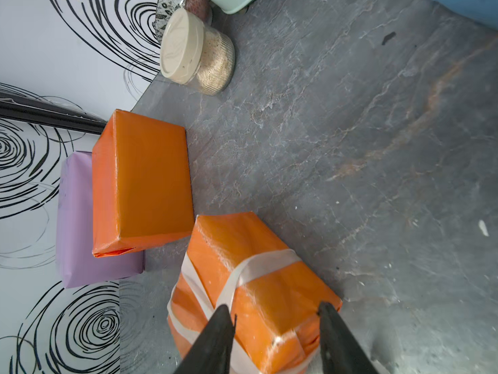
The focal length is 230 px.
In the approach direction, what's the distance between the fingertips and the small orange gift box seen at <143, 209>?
About 20.4 centimetres.
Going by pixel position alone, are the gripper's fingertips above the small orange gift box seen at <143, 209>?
No.
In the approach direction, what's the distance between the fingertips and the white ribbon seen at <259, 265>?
About 7.2 centimetres.
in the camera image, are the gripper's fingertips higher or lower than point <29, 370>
The gripper's fingertips are higher in the camera image.
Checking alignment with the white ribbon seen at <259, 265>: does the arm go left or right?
Left, that's it.
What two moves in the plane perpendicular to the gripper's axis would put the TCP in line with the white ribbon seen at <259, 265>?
Shift 1.3 centimetres left and 4.6 centimetres down.
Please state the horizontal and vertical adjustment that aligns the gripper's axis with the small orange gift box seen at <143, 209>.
You'd move 18.5 centimetres left and 8.0 centimetres down.
